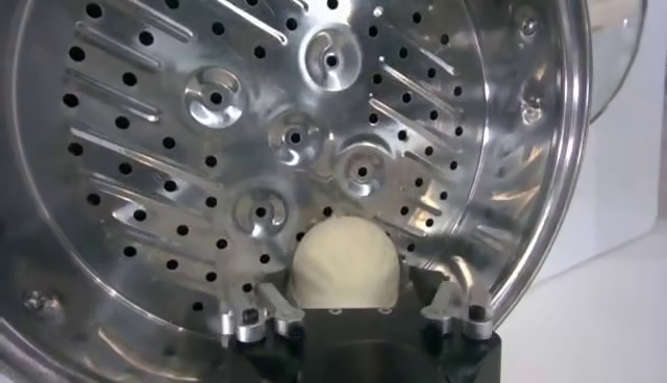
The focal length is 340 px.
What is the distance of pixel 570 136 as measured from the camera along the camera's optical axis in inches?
7.68

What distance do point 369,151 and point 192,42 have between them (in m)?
0.120

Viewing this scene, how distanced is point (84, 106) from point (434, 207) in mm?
222

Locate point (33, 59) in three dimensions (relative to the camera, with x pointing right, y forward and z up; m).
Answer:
(-0.141, 0.159, 0.065)

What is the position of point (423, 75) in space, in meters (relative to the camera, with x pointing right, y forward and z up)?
(0.058, 0.227, 0.081)

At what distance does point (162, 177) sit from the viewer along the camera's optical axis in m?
0.191

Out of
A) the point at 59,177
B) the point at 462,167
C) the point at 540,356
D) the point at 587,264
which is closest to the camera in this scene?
the point at 59,177

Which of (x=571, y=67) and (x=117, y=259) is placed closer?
(x=571, y=67)

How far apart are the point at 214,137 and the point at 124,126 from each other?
0.148ft

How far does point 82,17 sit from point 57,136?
6.0 centimetres

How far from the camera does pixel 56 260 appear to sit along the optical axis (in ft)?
0.684

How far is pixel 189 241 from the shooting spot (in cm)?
20.4

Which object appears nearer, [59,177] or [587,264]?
[59,177]

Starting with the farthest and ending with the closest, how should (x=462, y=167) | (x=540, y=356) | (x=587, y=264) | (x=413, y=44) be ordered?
(x=587, y=264) → (x=540, y=356) → (x=462, y=167) → (x=413, y=44)

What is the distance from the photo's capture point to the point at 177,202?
197mm

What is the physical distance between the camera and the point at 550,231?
0.206 m

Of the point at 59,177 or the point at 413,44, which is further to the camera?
the point at 413,44

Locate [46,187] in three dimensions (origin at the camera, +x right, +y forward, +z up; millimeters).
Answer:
(-149, 175, 5)

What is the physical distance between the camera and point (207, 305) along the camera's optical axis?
0.794 ft

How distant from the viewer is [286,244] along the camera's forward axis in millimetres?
234

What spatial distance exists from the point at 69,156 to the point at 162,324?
12.4 centimetres

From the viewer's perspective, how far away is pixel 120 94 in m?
0.176

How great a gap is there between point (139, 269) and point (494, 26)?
282mm
